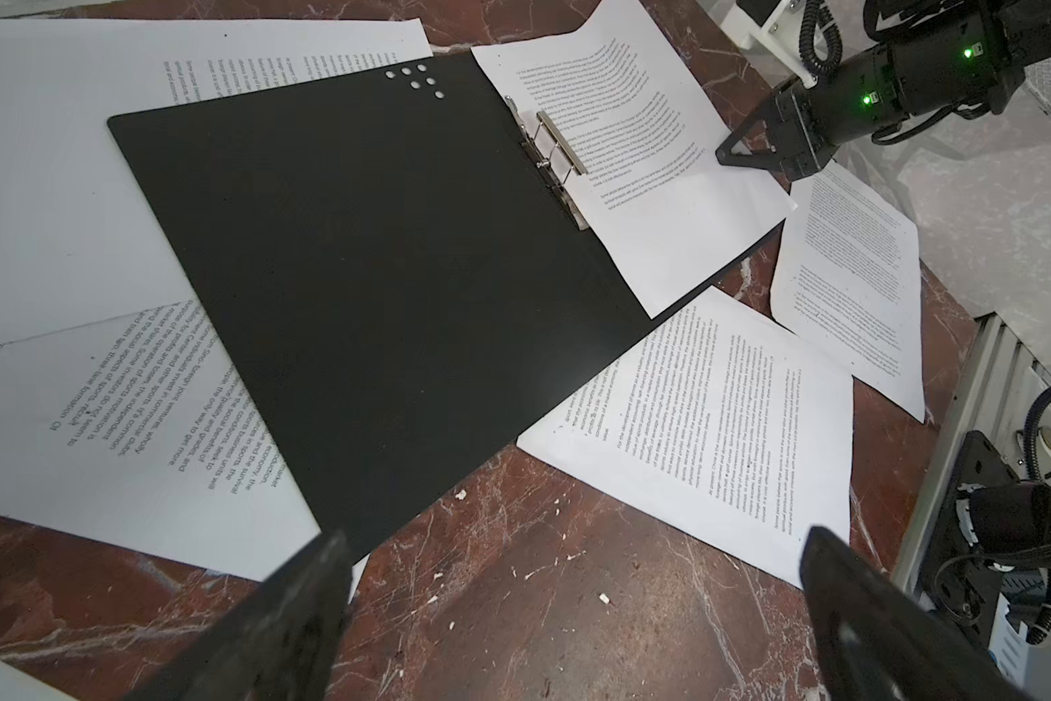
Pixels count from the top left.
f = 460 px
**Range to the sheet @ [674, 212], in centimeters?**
46.1cm

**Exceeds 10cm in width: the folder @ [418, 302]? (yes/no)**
yes

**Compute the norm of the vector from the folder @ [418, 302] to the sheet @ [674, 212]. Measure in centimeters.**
26.6cm

